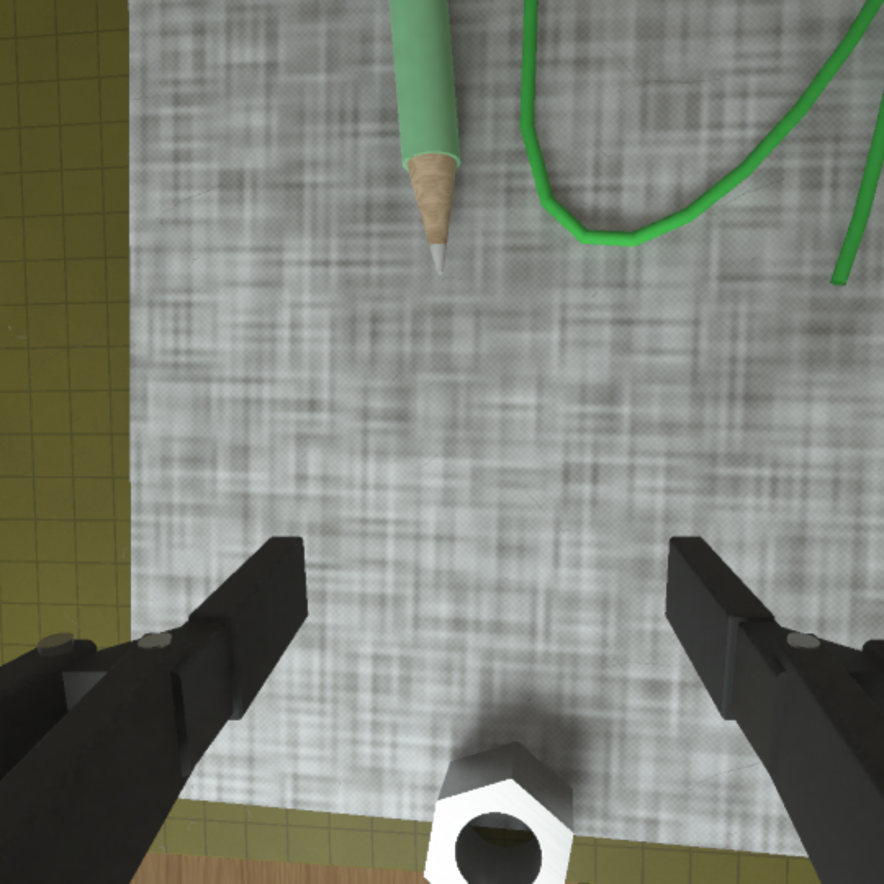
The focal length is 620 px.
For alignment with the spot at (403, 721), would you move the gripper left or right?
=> left
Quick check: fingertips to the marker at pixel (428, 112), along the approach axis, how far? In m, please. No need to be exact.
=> 0.05
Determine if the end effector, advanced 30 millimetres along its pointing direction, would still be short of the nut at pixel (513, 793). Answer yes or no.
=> no
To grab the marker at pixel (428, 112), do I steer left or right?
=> left
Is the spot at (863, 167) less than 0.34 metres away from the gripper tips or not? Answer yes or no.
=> yes
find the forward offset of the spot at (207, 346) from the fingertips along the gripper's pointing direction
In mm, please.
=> 60
